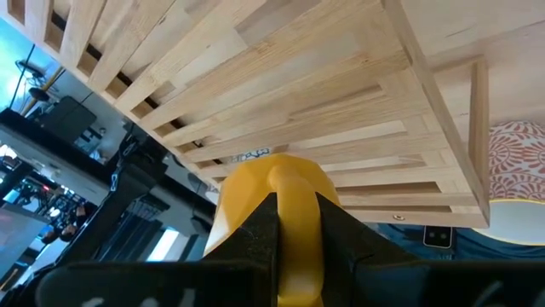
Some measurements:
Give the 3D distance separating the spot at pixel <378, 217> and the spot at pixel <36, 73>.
362 cm
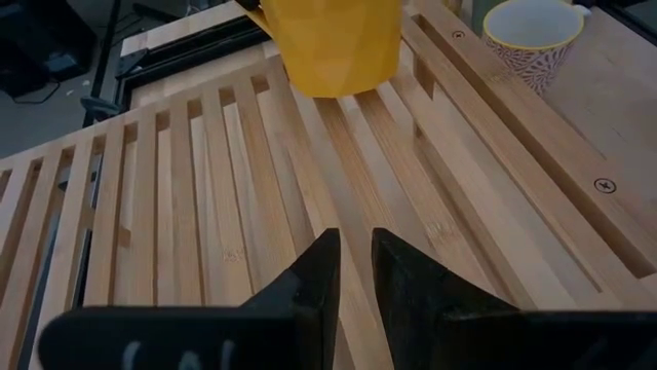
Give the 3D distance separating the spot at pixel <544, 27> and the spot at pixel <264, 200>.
33 cm
